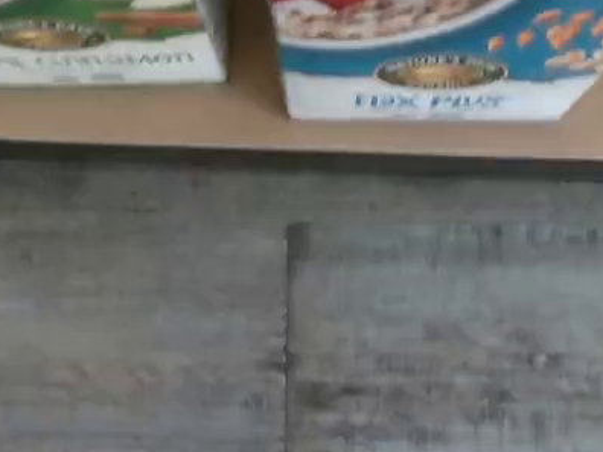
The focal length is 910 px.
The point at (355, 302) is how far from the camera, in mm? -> 508 mm
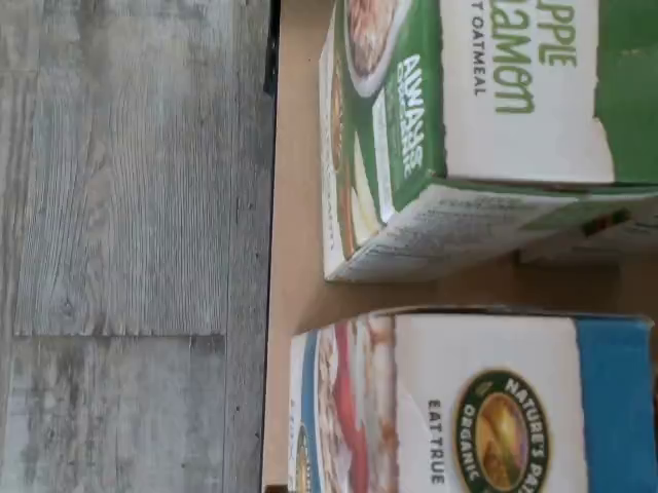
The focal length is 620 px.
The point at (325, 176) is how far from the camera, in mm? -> 317 mm
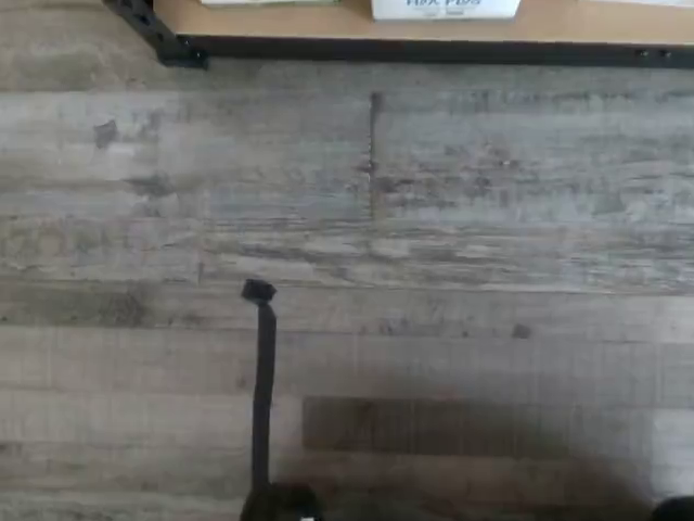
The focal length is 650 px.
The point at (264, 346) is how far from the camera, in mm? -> 688 mm
